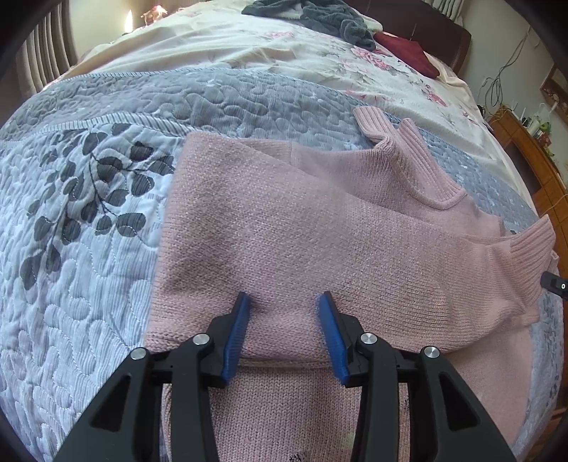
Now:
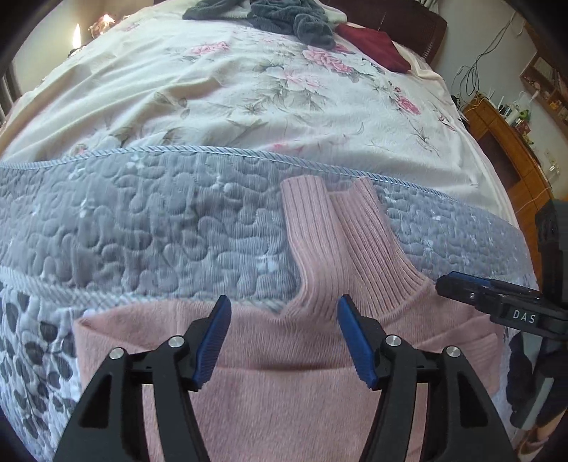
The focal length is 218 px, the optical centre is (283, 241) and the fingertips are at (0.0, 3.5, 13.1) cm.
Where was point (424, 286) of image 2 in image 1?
[461, 191]
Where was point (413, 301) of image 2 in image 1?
[455, 200]
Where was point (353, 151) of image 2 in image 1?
[398, 107]
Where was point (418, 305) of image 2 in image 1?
[459, 204]
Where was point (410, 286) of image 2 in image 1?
[452, 189]
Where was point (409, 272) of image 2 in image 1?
[449, 181]
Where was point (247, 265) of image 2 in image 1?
[337, 143]
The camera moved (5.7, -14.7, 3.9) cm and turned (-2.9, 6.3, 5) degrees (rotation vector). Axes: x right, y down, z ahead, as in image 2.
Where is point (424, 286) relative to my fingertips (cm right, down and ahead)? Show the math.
In image 1: (461, 191)
Lens distortion: too large to triangulate
Depth by eye ≈ 19.8 cm
Right of the camera ≈ 15.3 cm
Down from the camera ≈ 4.8 cm
From the fingertips = (right, down, depth) − fingertips = (15.3, 4.8, 19.8) − (0.0, 3.5, 13.1) = (15.3, 1.3, 6.7) cm
If I closed now, would that point be between the fingertips? no
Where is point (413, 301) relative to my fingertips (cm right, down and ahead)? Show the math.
In image 1: (455, 200)
Lens distortion: too large to triangulate
Depth by eye ≈ 19.8 cm
Right of the camera ≈ 13.8 cm
Down from the camera ≈ 6.4 cm
From the fingertips = (right, down, depth) − fingertips = (13.8, 6.4, 19.8) − (0.0, 3.5, 13.1) = (13.8, 2.9, 6.7) cm
If I closed now, would that point be between the fingertips? no
